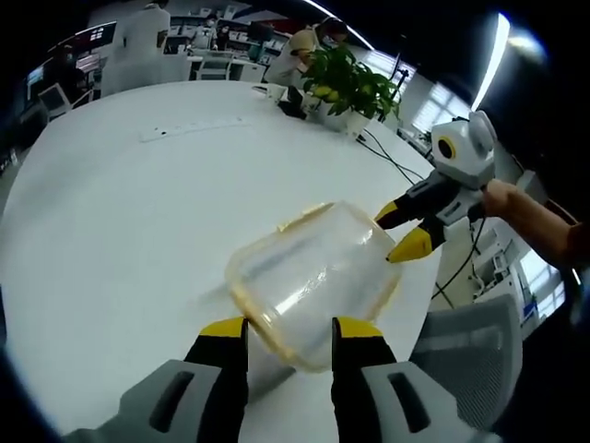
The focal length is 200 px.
The range from the camera to the plant located at 350,88 is 19.7 in.
Seen from the camera, the point at 260,158 lies further off than the container located at 313,277 by about 7.7 in.
From the camera's viewpoint, the farther of the point at 221,332 and the point at 183,157 is the point at 183,157.
